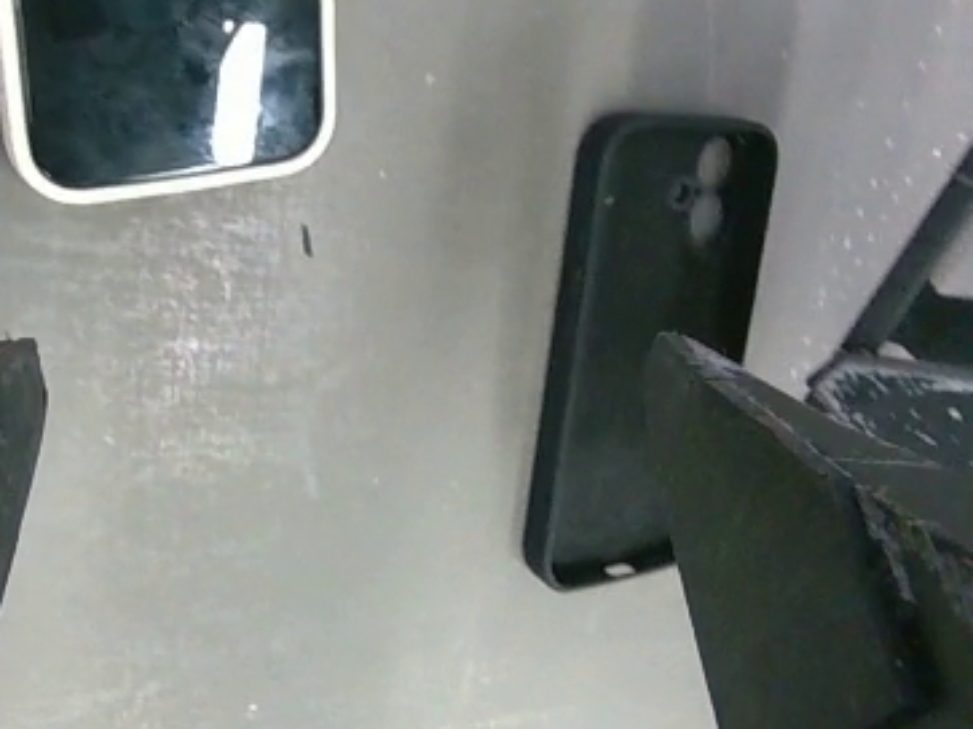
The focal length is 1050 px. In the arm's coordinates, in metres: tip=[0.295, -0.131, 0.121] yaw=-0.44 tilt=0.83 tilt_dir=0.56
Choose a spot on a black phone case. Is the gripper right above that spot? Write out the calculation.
Black phone case: pixel (636, 282)
Where the gripper would land: (107, 237)
Offset right in the image ~ 0.166 m
Offset up in the image ~ -0.031 m
Image right, in the arm's axes = (cos(yaw), sin(yaw)) = (cos(-0.44), sin(-0.44)) = (0.905, -0.426)
Image up, in the arm's axes = (-sin(yaw), cos(yaw)) = (0.426, 0.905)
Move = offset right * image right + offset up * image up = 0.166 * (0.905, -0.426) + (-0.031) * (0.426, 0.905) = (0.137, -0.099) m
Goal = tip + move = (0.295, -0.131) + (0.137, -0.099) = (0.432, -0.230) m
Length of the move = sqrt(0.137**2 + (-0.099)**2) = 0.169 m
Lined up (within 0.02 m)? 0.169 >= 0.02, so no
